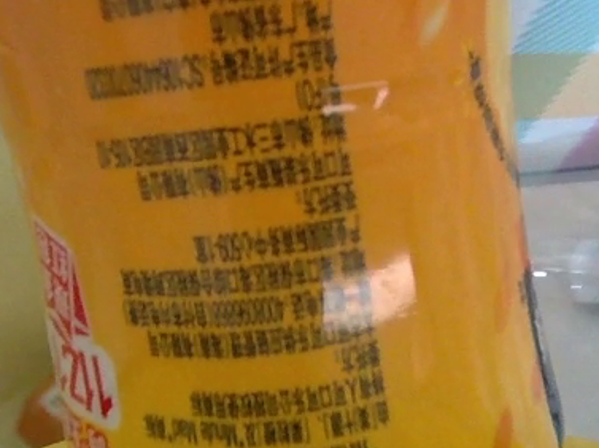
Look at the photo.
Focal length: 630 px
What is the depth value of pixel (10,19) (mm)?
The depth is 56 millimeters.

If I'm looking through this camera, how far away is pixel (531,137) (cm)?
64.7 centimeters.

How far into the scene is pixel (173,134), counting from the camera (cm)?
About 5.3 centimeters from the camera.

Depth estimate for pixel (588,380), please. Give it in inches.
Approximately 21.9 inches.

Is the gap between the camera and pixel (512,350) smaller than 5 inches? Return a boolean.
true

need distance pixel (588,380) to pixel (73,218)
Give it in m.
Roughly 0.593 meters in a straight line.

